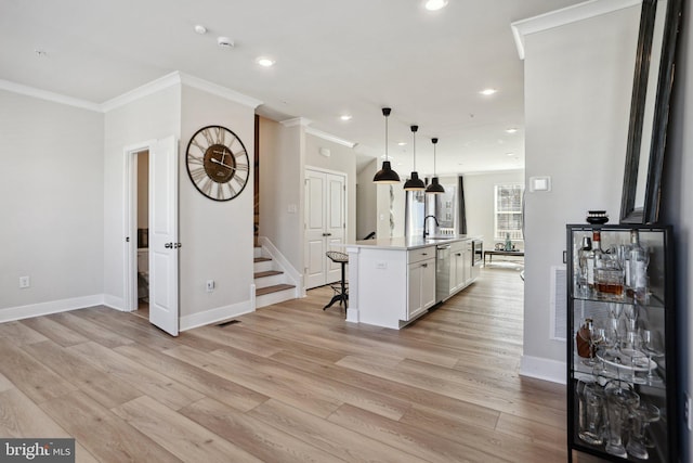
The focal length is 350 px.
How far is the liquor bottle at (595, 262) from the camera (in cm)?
177.5
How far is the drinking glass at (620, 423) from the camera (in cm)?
166.7
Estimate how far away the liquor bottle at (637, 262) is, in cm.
166.9
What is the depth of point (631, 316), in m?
1.734
